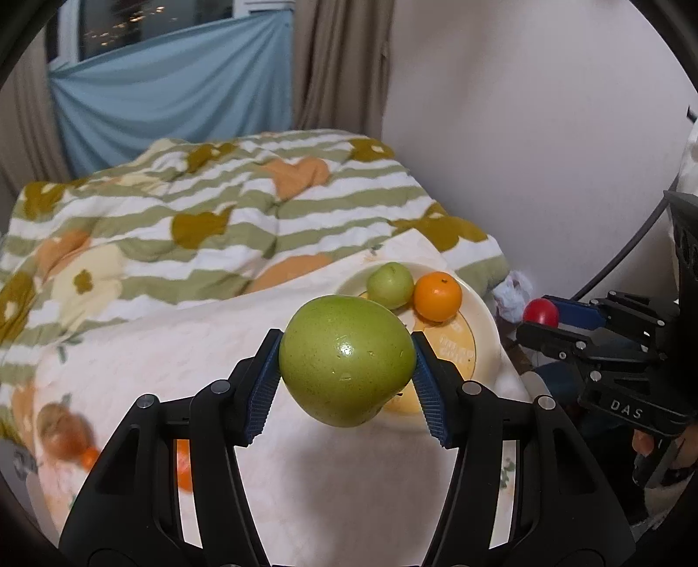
Of the large green apple at pixel 347,360 and the point at 539,151, the one farther from the camera is the point at 539,151.
From where the picture was taken, the point at 240,219 is about 582 millimeters away.
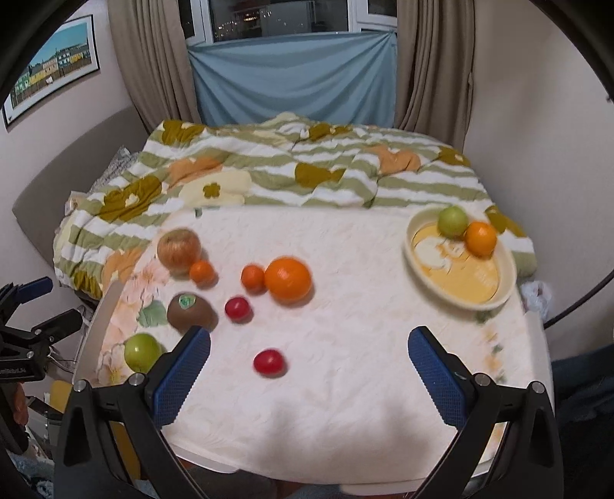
Of the red tomato at pixel 269,362 and the point at 205,218, the one farther from the camera is the point at 205,218.
From where the picture was taken, the point at 393,397 is about 212 millimeters away.
